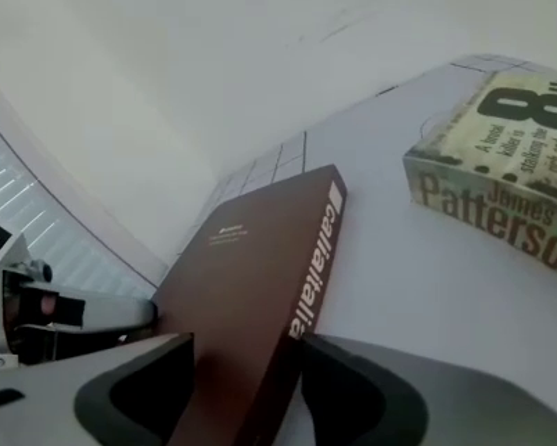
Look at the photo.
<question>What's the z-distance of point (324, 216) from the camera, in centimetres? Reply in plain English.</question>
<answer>Along the camera's viewing axis, point (324, 216) is 12.8 cm out.</answer>
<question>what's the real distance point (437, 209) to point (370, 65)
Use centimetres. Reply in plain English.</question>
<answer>Between point (437, 209) and point (370, 65), the distance is 32.4 cm.</answer>
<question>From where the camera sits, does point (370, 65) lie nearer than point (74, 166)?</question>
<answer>nope</answer>
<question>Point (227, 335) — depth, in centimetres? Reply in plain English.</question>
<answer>Point (227, 335) sits 9.5 cm from the camera.</answer>
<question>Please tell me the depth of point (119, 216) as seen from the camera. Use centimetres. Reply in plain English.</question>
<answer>In camera coordinates, point (119, 216) has a depth of 25.0 cm.</answer>
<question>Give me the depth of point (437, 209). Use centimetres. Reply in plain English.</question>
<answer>In camera coordinates, point (437, 209) has a depth of 12.3 cm.</answer>
